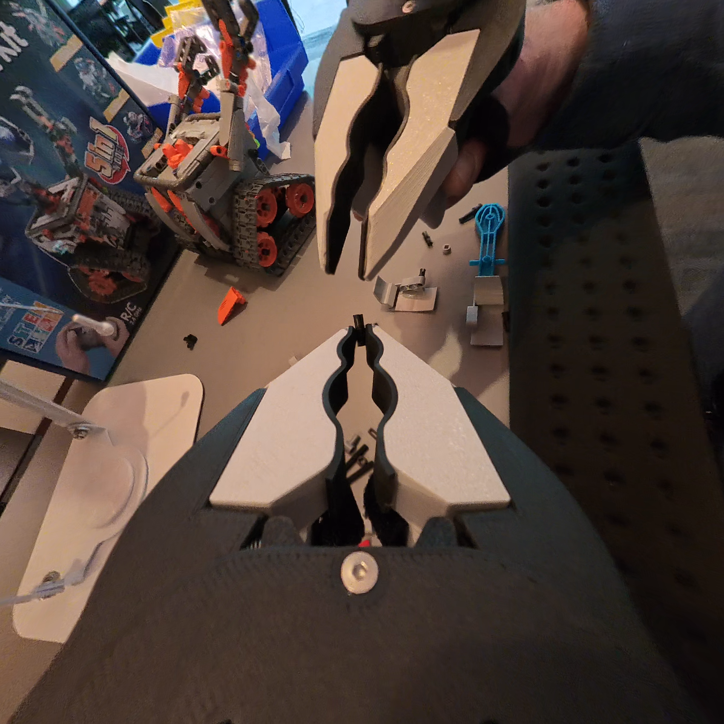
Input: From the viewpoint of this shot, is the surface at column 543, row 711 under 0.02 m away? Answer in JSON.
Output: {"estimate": false}
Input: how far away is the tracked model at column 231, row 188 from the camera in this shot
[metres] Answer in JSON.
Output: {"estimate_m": 0.302}
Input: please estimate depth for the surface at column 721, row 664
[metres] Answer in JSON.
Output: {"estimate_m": 0.132}
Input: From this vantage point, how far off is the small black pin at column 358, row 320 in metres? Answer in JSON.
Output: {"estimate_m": 0.140}
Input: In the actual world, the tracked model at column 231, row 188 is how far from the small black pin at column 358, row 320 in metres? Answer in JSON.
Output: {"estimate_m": 0.257}
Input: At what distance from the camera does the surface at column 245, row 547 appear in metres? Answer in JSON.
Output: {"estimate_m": 0.057}
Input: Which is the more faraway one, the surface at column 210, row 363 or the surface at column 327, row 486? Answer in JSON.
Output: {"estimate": "surface at column 210, row 363"}
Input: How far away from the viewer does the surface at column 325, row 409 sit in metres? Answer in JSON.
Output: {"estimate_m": 0.087}
